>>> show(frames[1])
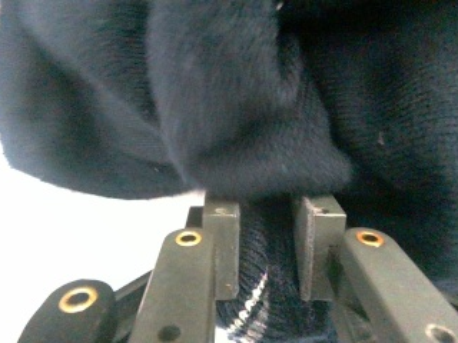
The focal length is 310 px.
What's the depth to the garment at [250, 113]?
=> About 8.1 cm.
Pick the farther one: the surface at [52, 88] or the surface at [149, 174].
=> The surface at [149, 174].
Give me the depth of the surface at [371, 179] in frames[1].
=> About 8.7 cm.
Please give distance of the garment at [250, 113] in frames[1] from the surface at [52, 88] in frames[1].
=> About 9.4 cm.
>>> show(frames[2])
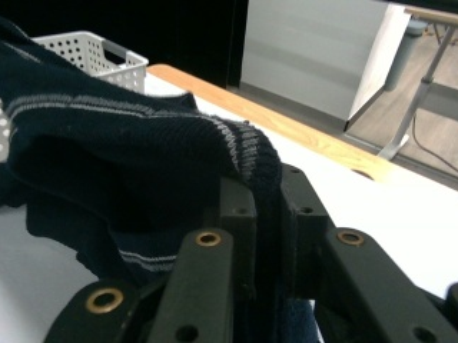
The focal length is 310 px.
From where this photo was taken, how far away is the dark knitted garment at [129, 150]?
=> About 11.4 cm.
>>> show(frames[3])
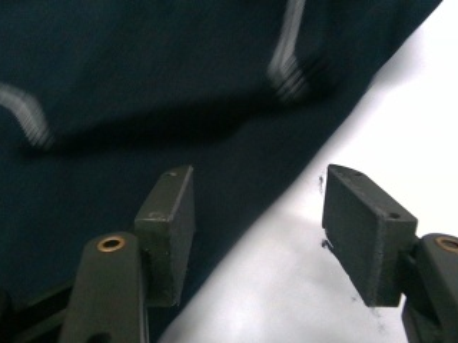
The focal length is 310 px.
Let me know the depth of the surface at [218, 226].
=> About 13.8 cm.
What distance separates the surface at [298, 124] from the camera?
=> About 16.0 cm.
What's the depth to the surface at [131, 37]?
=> About 18.0 cm.
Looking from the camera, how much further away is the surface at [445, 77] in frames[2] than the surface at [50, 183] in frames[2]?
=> About 241.2 cm.
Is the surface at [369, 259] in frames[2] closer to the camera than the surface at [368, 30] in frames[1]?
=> Yep.
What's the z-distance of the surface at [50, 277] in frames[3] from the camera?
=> About 13.4 cm.
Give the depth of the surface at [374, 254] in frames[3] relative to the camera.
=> About 7.3 cm.
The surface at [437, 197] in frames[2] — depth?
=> About 44.5 cm.
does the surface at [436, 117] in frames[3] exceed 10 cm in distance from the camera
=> Yep.
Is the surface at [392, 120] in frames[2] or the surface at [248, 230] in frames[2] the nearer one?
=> The surface at [248, 230] in frames[2].
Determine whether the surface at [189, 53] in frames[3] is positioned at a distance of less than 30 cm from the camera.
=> Yep.
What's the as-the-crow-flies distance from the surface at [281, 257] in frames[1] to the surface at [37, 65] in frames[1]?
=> About 11.7 cm.
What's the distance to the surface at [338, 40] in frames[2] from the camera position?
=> About 159.2 cm.
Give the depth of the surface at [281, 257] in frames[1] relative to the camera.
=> About 8.7 cm.
